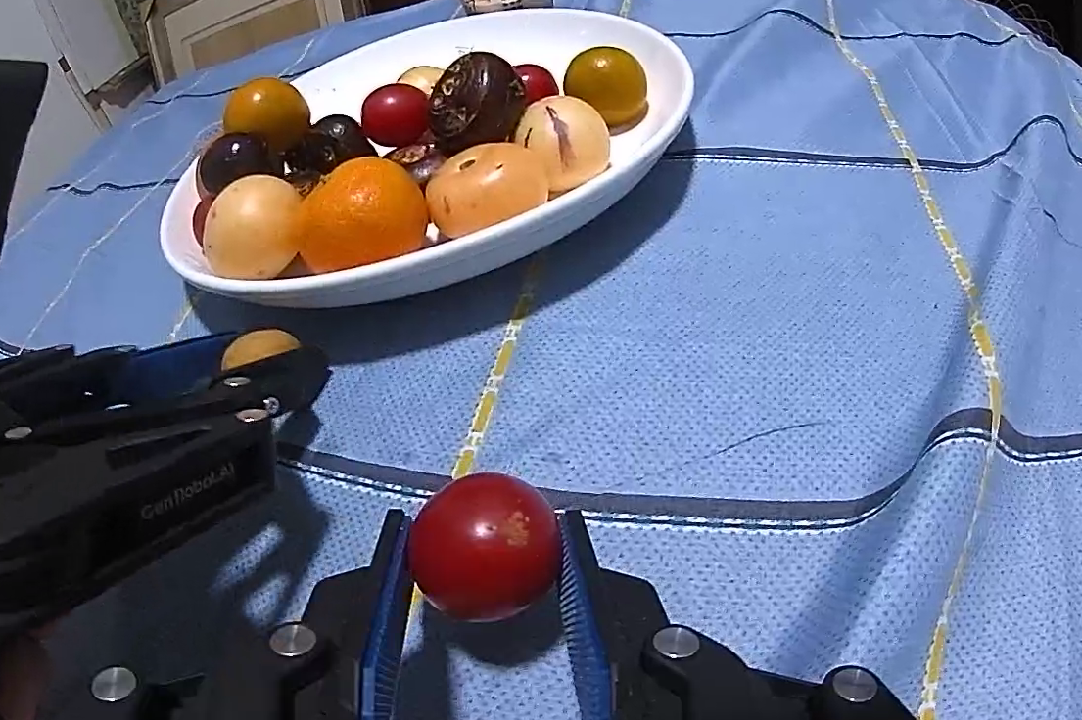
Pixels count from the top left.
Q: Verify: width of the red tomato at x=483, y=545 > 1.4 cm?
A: yes
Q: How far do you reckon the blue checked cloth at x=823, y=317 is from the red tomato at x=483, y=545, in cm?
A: 13.3
